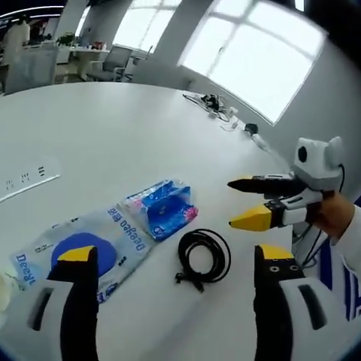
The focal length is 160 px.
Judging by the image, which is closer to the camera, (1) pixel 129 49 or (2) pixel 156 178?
(2) pixel 156 178

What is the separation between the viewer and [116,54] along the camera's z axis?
1881 mm

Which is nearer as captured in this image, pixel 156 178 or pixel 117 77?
pixel 156 178

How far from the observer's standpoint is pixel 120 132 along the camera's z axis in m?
0.437

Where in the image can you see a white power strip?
(10, 188)

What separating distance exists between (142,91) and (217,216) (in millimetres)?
800

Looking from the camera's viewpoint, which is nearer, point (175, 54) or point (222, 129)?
point (222, 129)

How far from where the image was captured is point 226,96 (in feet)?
6.122

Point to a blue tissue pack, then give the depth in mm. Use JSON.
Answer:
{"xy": [160, 207], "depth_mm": 292}

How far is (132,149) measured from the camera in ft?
1.348

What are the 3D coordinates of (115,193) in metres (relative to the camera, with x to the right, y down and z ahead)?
(-0.129, 0.026, 0.297)

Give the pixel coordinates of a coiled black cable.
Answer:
[204,257]

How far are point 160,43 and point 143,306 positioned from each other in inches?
125.93

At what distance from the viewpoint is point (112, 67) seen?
196.7 cm

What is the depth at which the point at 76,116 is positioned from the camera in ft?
1.300

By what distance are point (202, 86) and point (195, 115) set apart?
4.996 ft

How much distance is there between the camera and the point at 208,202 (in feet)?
1.320

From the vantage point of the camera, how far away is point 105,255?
193mm

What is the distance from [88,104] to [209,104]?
3.290ft

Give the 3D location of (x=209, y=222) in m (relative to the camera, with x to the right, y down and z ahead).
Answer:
(0.068, 0.097, 0.357)
